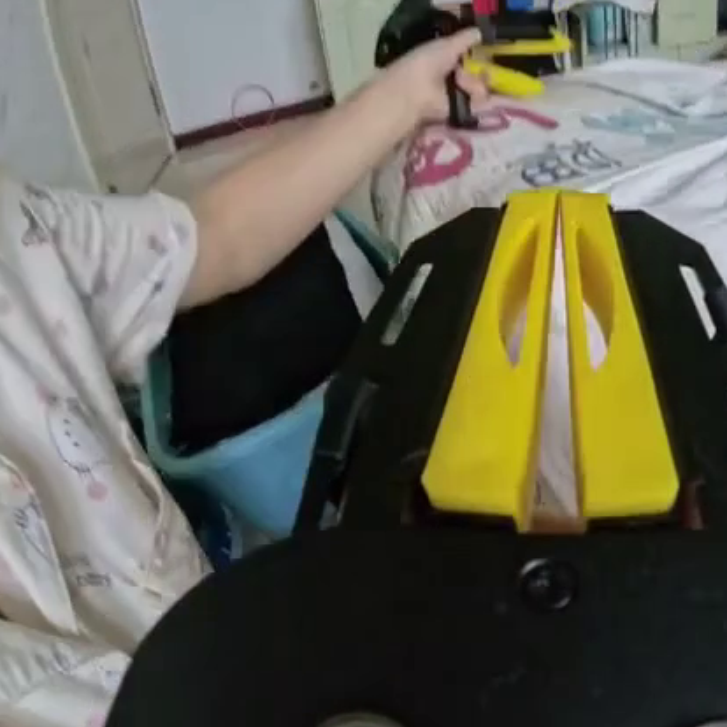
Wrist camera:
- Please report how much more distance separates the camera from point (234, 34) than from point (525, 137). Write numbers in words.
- two hundred seventeen centimetres
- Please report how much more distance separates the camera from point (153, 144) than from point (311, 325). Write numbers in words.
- two hundred twenty-three centimetres
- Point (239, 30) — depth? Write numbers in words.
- two hundred sixty-eight centimetres
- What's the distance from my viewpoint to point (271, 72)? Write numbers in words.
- two hundred eighty-nine centimetres
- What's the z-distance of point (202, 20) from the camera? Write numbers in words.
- two hundred sixty-one centimetres
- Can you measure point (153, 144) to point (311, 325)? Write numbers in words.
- two hundred eighty-five centimetres
